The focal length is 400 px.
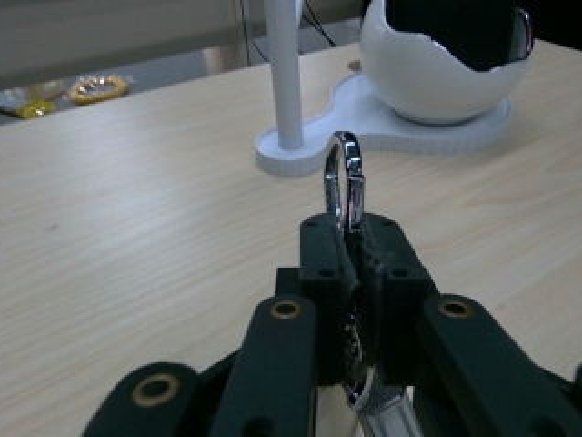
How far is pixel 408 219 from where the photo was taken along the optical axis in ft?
0.856

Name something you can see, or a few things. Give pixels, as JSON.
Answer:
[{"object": "metal clasp", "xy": [342, 182]}]

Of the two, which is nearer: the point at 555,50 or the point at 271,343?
the point at 271,343

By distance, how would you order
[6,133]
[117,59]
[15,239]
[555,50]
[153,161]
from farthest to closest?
[117,59] > [555,50] > [6,133] > [153,161] > [15,239]

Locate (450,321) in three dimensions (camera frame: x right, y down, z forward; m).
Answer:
(0.028, 0.018, 0.067)

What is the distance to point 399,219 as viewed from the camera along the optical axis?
0.858 ft

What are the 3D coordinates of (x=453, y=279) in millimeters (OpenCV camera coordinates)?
(93, 35, 220)

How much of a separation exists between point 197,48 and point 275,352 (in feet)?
5.325

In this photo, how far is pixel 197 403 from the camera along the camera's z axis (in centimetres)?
5.7

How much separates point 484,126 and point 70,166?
1.143 ft

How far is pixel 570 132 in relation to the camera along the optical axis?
1.099 ft

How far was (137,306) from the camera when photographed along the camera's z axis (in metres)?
0.222

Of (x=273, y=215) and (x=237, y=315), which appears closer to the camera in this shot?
(x=237, y=315)

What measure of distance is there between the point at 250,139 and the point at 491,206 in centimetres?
20.7

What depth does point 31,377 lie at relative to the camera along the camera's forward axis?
0.195 m

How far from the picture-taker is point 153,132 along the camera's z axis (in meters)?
0.377

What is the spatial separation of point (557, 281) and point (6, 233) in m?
0.350

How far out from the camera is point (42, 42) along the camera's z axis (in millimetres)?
1283
